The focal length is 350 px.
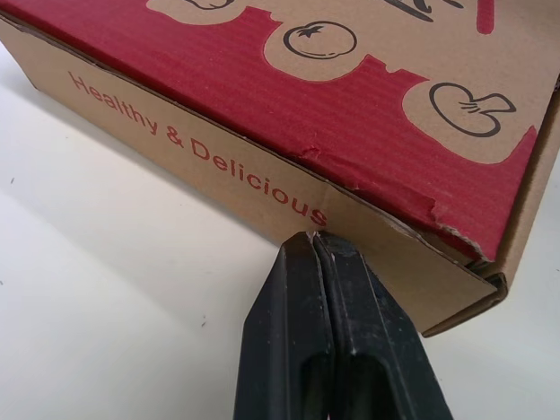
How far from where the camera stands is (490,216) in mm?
77

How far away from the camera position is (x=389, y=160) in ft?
0.272

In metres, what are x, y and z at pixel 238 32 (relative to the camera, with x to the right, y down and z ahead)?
(-0.013, -0.054, 0.108)

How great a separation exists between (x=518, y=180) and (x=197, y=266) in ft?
0.310

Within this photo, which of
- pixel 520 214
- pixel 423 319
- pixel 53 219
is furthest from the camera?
pixel 53 219

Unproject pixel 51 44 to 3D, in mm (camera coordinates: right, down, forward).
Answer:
(-72, -53, 111)

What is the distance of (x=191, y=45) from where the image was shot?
0.103 m

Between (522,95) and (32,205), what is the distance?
0.163 m

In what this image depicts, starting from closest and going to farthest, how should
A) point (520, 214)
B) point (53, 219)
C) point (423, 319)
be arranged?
point (520, 214), point (423, 319), point (53, 219)

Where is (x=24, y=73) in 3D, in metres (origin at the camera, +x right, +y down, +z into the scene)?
(-0.105, -0.056, 0.145)

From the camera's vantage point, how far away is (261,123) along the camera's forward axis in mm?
87

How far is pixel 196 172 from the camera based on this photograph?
0.116 m

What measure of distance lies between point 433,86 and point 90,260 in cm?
12.0

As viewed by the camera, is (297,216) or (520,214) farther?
(297,216)

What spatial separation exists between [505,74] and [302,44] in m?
0.062

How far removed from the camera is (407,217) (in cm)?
7.6

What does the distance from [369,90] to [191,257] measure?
0.251 feet

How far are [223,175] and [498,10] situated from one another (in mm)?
117

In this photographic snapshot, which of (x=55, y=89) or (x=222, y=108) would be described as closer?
(x=222, y=108)

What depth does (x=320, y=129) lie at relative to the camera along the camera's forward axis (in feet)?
0.285

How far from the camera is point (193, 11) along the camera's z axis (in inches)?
4.46

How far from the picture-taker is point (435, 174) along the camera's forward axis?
0.082m

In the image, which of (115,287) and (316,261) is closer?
(316,261)
